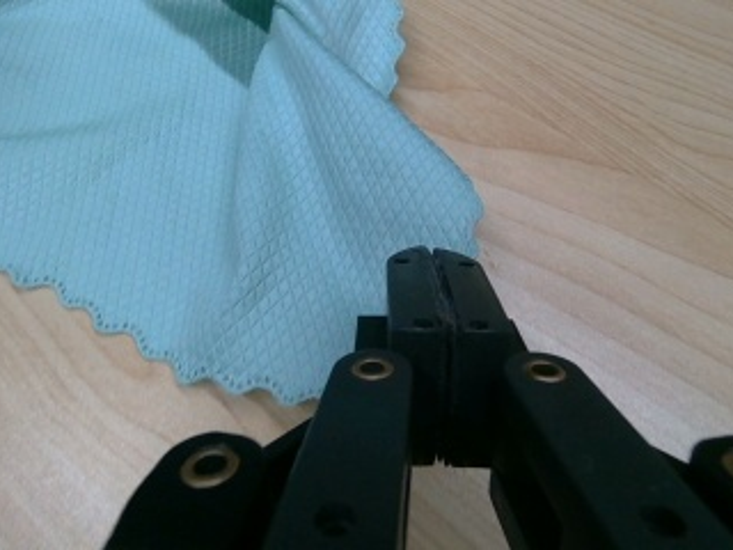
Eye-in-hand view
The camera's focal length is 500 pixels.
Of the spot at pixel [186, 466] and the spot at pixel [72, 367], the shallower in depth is the spot at pixel [186, 466].
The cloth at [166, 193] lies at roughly 15.0 cm from the camera.
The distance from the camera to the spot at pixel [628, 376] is 12.1 cm.
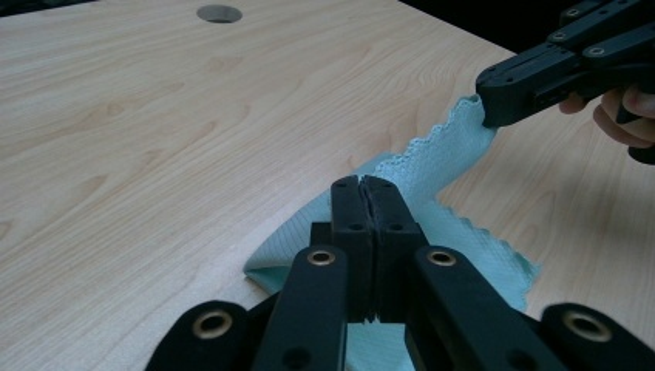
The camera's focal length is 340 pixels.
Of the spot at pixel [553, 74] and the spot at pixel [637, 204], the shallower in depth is the spot at pixel [553, 74].
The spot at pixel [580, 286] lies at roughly 21.0 cm from the camera.
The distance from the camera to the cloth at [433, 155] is 14.2 cm.
